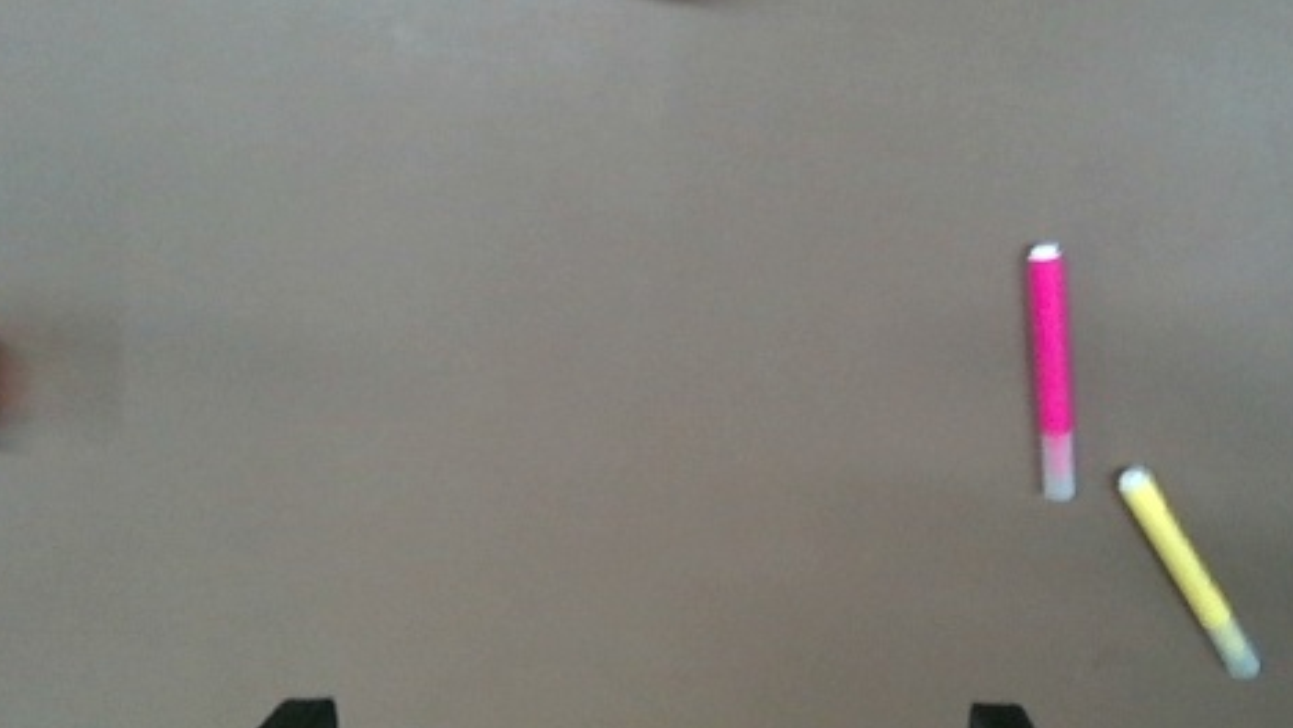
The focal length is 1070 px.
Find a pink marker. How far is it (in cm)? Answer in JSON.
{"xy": [1049, 373], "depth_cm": 54.1}
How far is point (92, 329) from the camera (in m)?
0.588
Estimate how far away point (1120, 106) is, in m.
0.521
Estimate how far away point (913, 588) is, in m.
0.583
